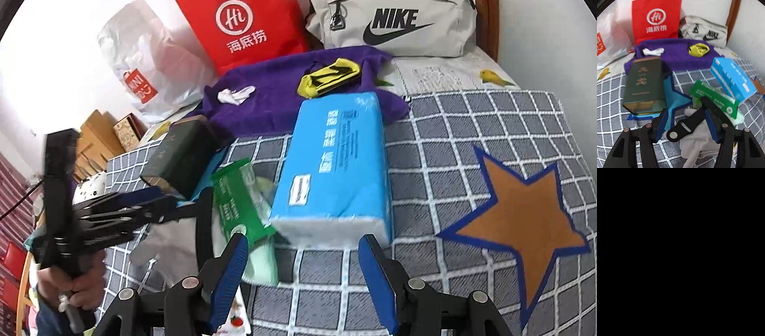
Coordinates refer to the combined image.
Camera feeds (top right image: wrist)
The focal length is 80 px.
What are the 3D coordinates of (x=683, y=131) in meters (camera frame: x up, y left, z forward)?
(-0.067, -0.002, 0.097)

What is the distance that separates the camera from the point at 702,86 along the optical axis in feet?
0.599

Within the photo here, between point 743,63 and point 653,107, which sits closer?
point 653,107

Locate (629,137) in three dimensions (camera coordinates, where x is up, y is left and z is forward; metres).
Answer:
(-0.049, 0.051, 0.051)

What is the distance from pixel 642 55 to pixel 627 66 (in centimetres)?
10.8

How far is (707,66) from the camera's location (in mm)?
256

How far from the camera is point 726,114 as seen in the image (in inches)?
5.31

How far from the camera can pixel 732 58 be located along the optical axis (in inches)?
14.68

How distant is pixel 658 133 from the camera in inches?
2.66

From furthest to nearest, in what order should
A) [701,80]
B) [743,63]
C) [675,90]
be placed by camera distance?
[743,63] → [701,80] → [675,90]

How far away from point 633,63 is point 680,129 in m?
0.176

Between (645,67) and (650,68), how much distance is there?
0.014 meters

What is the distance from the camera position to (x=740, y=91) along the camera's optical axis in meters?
0.152

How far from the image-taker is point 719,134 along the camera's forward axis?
0.193 ft

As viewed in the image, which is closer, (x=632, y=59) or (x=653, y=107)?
(x=653, y=107)

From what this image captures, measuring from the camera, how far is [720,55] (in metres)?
0.373

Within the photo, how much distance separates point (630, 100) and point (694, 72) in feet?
0.652
